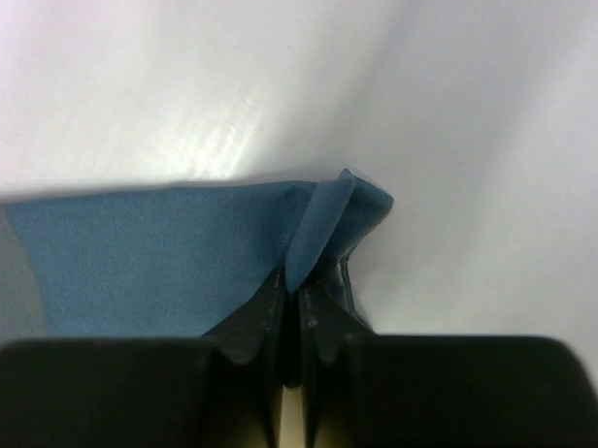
Q1. Estimate how far from the lens the blue cloth @ (158, 244) is. Give it in inches. Digits only.
A1. 5.6

Q2. Estimate how far from the lens the surface at (267, 157) is. Give it in inches. Digits only.
A2. 5.2

Q3. Estimate how far from the lens the surface at (321, 97) is. Give it in inches. Digits only.
A3. 5.0

